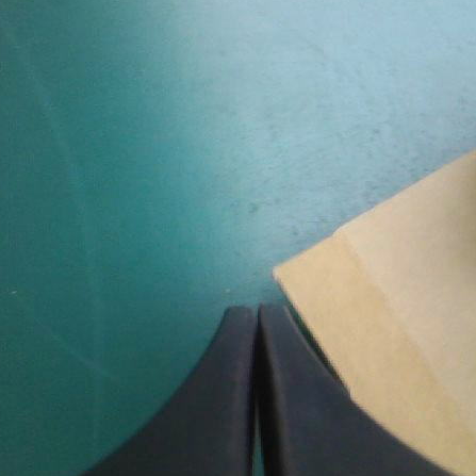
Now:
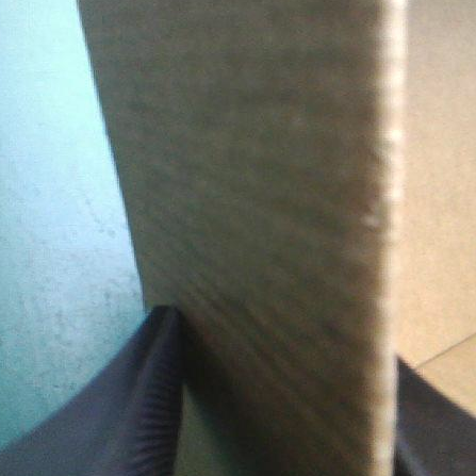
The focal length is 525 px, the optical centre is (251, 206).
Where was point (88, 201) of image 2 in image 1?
[460, 14]
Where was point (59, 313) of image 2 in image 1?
[437, 107]
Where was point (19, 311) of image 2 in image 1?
[405, 103]
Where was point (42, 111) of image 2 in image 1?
out of view
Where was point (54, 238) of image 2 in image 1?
[431, 44]
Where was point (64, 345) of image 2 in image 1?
[443, 134]
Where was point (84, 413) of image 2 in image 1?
on the gripper
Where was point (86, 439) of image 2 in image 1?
on the gripper
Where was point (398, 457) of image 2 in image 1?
on the gripper
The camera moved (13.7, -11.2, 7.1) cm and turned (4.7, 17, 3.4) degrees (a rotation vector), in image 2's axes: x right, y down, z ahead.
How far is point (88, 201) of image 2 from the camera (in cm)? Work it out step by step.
Same point in image 1: (460, 14)
Lens distortion: small
Corrected for the turn = (460, 14) rotated by (-4.7, -17, -3.4) degrees = (282, 66)
Disparity in x = 282 - 88 = 194 px
Pixels from centre = 282 - 251 = 31 px
Depth = (focal length * move right - pixels from centre * move ahead) / disparity = (525 * 13.7 - 31 * 7.1) / 194 = (7192.5 - 220.1) / 194 = 6972.4 / 194 = 35.9 cm
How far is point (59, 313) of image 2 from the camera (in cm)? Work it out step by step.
Same point in image 1: (437, 107)
Lens distortion: small
Corrected for the turn = (437, 107) rotated by (-4.7, -17, -3.4) degrees = (268, 150)
Disparity in x = 268 - 59 = 209 px
Pixels from centre = 268 - 251 = 17 px
Depth = (focal length * move right - pixels from centre * move ahead) / disparity = (525 * 13.7 - 17 * 7.1) / 209 = (7192.5 - 120.7) / 209 = 7071.8 / 209 = 33.8 cm
